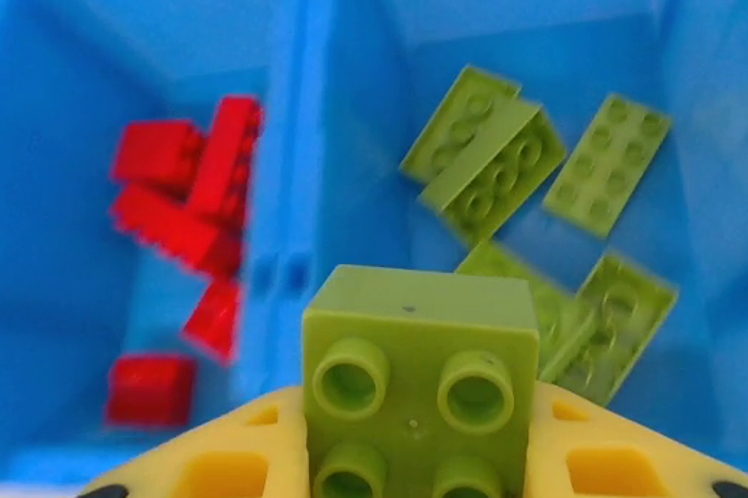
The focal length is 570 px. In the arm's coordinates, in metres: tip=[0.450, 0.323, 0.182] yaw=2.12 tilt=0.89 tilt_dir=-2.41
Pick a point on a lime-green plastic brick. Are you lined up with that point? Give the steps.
Lime-green plastic brick: pixel (420, 365)
Going straight down, the gripper lands at: (415, 422)
Offset right in the picture ≈ 0.006 m
Offset up in the picture ≈ 0.006 m
Picture right, in the arm's axes = (cos(yaw), sin(yaw)) = (cos(2.12), sin(2.12)) = (-0.522, 0.853)
Picture up, in the arm's axes = (-sin(yaw), cos(yaw)) = (-0.853, -0.522)
Move = offset right × picture right + offset up × picture up = 0.006 × (-0.522, 0.853) + 0.006 × (-0.853, -0.522) = (-0.008, 0.002) m
Goal = tip + move = (0.450, 0.323) + (-0.008, 0.002) = (0.442, 0.325) m
Distance to move = √((-0.008)² + 0.002²) = 0.008 m
Lined up (within 0.02 m)? 0.008 < 0.02, so yes
